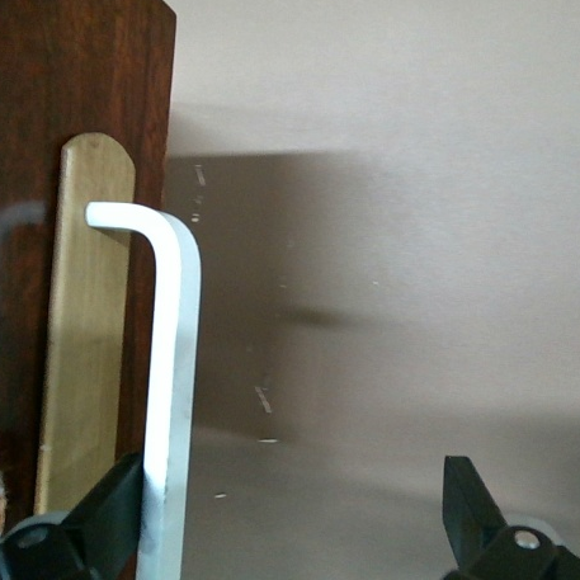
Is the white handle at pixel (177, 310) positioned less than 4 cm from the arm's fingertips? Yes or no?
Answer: no
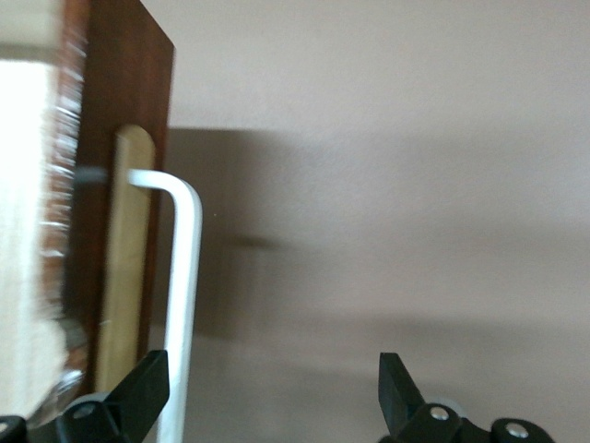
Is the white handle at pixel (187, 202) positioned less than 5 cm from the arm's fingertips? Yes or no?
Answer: no
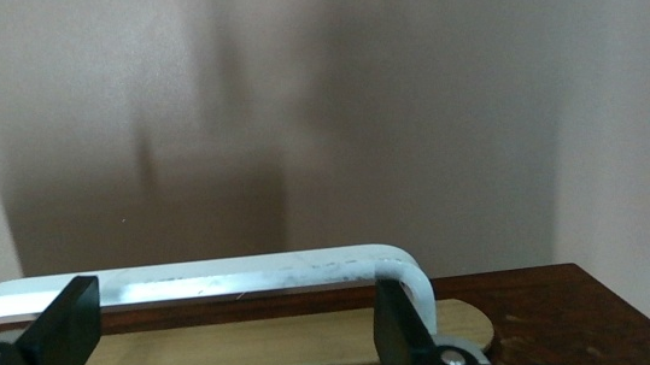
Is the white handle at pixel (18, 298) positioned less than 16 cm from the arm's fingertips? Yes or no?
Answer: yes
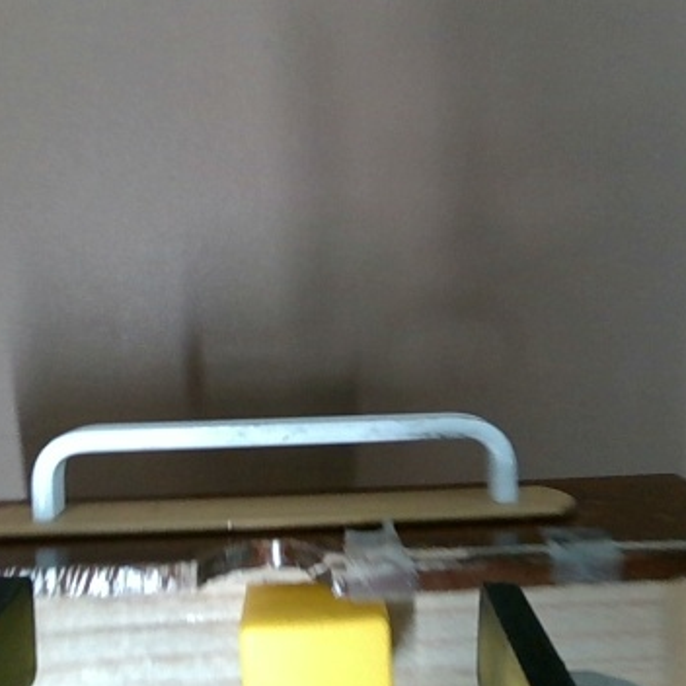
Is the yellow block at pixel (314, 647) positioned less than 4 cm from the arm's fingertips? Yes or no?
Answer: no
